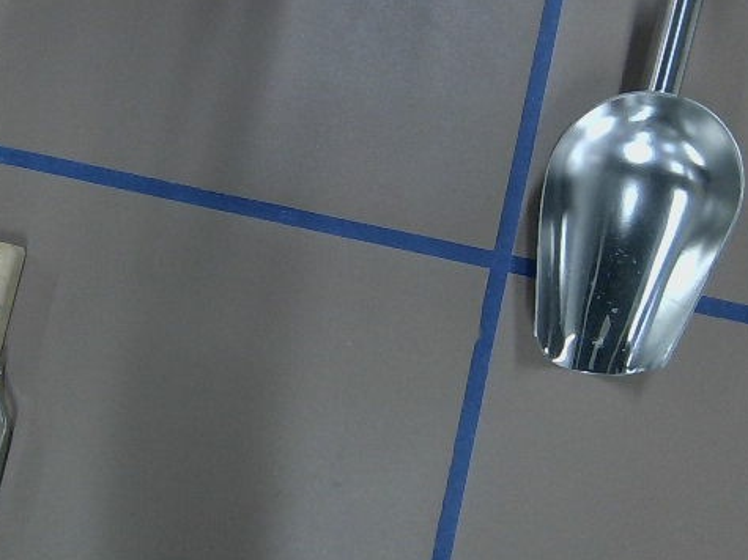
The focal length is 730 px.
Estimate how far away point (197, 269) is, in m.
0.407
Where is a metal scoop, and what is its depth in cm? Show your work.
Location: (643, 184)
Endpoints: (587, 115), (742, 185)
Size in the image = sqrt((742 - 587)^2 + (185 - 115)^2) = 170 px
Physical size ≈ 8.2 cm
Depth = focal length * physical size / size in the image = 730 * 8.2 / 170 = 35.2 cm
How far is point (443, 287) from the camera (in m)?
0.402
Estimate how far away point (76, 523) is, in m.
0.396
